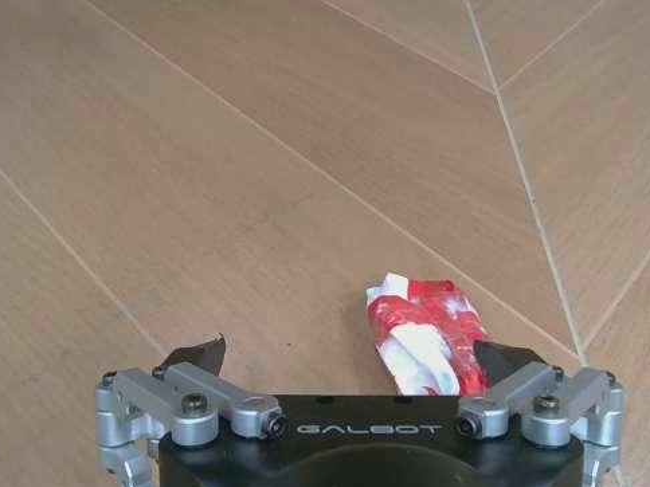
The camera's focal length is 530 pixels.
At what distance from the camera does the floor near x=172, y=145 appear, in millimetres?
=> Roughly 347 mm from the viewpoint.
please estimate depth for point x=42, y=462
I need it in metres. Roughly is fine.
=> That's 0.24 m.
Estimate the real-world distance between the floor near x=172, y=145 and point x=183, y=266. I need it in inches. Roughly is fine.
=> About 4 in, straight-line.
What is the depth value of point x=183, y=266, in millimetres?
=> It's roughly 294 mm from the lens.
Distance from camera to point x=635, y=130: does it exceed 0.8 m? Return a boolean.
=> false
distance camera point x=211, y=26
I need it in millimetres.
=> Estimated at 421 mm.
